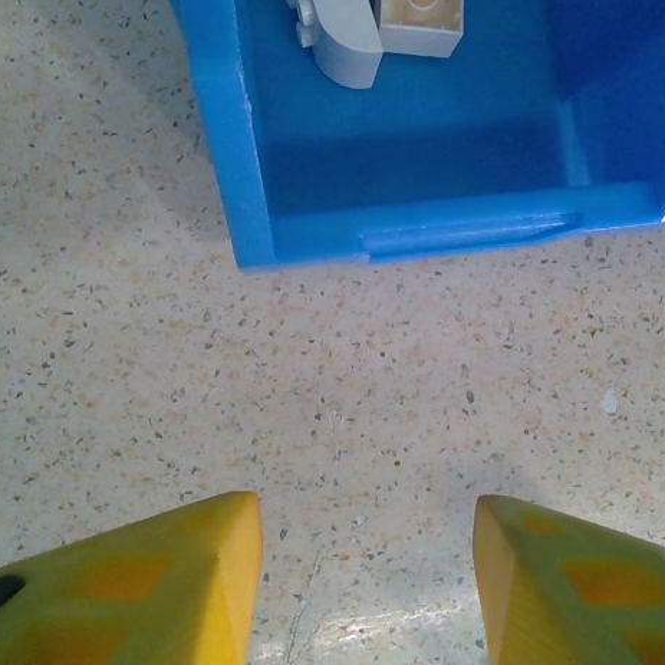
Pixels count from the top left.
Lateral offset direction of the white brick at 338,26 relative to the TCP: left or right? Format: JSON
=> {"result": "left"}
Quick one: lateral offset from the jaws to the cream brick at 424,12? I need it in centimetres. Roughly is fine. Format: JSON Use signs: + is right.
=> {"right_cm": 2}
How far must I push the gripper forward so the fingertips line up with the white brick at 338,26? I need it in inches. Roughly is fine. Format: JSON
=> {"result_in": 6}
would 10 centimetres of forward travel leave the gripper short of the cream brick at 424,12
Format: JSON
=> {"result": true}
